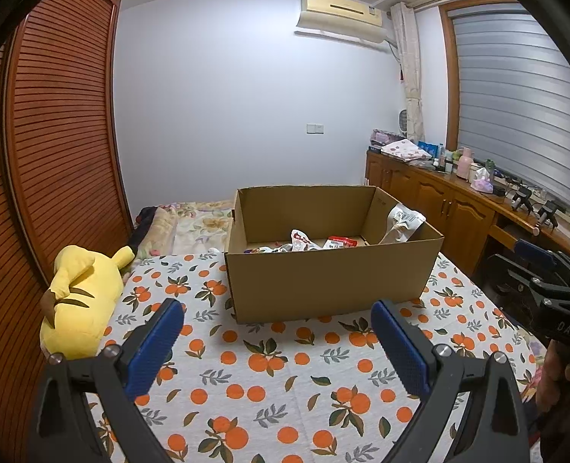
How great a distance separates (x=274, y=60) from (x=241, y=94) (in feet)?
1.442

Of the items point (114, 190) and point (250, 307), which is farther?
point (114, 190)

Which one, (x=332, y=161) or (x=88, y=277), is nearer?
(x=88, y=277)

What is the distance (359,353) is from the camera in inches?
10.09

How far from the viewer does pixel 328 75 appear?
178.0 cm

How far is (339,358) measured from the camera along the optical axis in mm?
252

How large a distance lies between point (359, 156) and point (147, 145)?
2.052 m

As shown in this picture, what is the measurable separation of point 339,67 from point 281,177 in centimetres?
123.6

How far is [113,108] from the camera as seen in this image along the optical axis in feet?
2.694

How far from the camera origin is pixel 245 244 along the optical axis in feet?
1.475

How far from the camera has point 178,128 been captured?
173.2 cm

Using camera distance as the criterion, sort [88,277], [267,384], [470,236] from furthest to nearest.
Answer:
1. [470,236]
2. [88,277]
3. [267,384]

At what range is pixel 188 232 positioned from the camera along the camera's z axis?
1.069 m

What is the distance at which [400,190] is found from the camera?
5.874 feet

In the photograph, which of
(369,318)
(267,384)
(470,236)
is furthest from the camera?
(470,236)

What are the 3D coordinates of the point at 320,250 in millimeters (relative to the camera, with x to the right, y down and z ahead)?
(38, 21, 251)

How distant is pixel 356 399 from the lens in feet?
0.652

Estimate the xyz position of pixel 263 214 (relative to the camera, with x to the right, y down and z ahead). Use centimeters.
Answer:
(-4.3, -3.4, 46.8)

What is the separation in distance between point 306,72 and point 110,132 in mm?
1680

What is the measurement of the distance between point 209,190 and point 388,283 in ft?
6.596

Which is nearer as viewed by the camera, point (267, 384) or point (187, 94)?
point (267, 384)

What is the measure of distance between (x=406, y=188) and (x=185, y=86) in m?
2.042

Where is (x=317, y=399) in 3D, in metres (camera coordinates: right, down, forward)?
(0.037, 0.182, 0.202)
